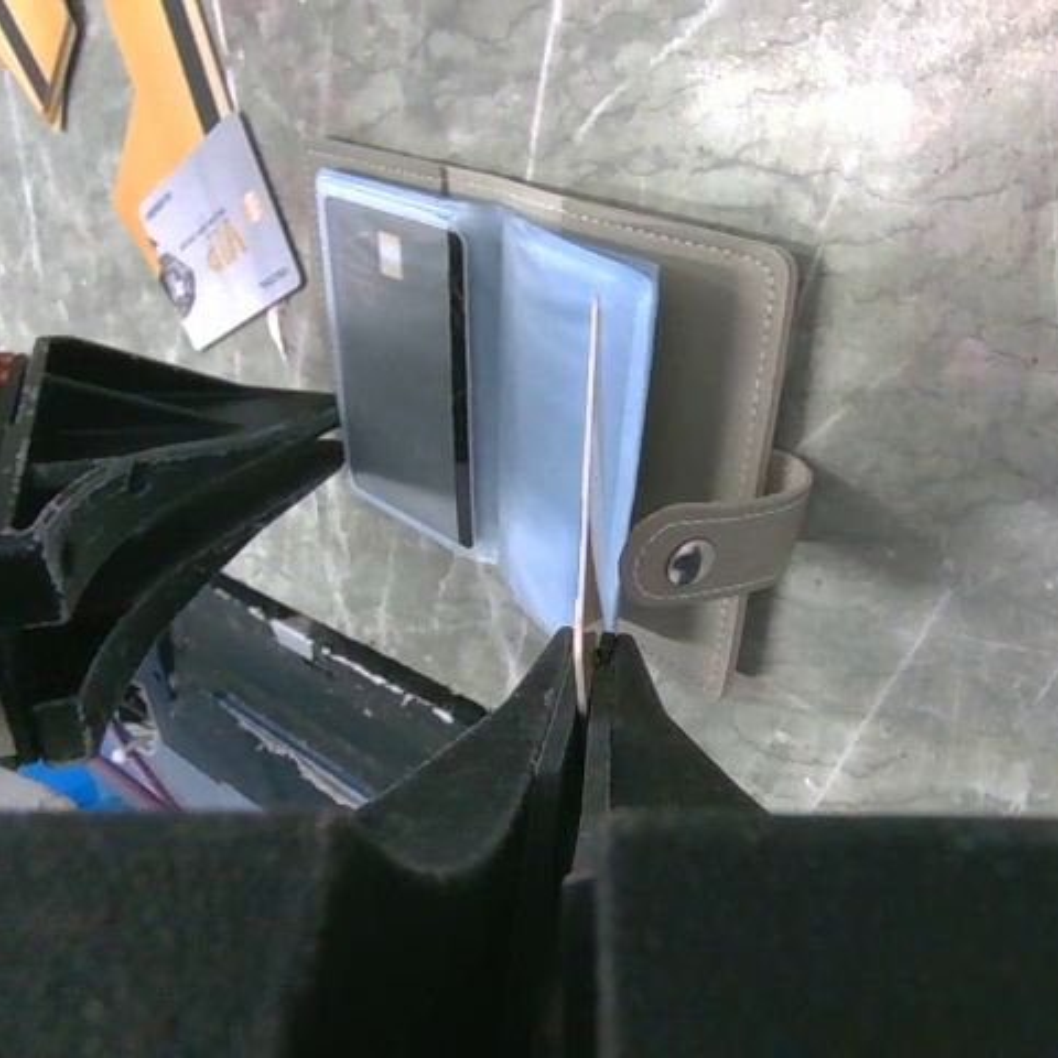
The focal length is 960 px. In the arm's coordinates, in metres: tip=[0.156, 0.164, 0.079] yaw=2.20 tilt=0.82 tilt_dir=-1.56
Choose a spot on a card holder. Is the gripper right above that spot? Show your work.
Card holder: pixel (702, 541)
Going straight down, the gripper lands at: (825, 511)
Offset right in the image ≈ -0.008 m
Offset up in the image ≈ 0.003 m
Image right, in the arm's axes = (cos(yaw), sin(yaw)) = (cos(2.20), sin(2.20)) = (-0.589, 0.808)
Image up, in the arm's axes = (-sin(yaw), cos(yaw)) = (-0.808, -0.589)
Move = offset right · image right + offset up · image up = -0.008 · (-0.589, 0.808) + 0.003 · (-0.808, -0.589) = (0.002, -0.008) m
Goal = tip + move = (0.156, 0.164) + (0.002, -0.008) = (0.158, 0.156) m
Distance to move = √(0.002² + (-0.008)²) = 0.008 m
Lined up (within 0.02 m)? 0.008 < 0.02, so yes
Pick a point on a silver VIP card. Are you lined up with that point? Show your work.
Silver VIP card: pixel (208, 210)
Going straight down, the gripper lands at: (825, 511)
Offset right in the image ≈ -0.230 m
Offset up in the image ≈ 0.044 m
Image right, in the arm's axes = (cos(yaw), sin(yaw)) = (cos(2.20), sin(2.20)) = (-0.589, 0.808)
Image up, in the arm's axes = (-sin(yaw), cos(yaw)) = (-0.808, -0.589)
Move = offset right · image right + offset up · image up = -0.230 · (-0.589, 0.808) + 0.044 · (-0.808, -0.589) = (0.100, -0.212) m
Goal = tip + move = (0.156, 0.164) + (0.100, -0.212) = (0.256, -0.048) m
Distance to move = √(0.100² + (-0.212)²) = 0.234 m
Lined up (within 0.02 m)? 0.234 ≥ 0.02, so no
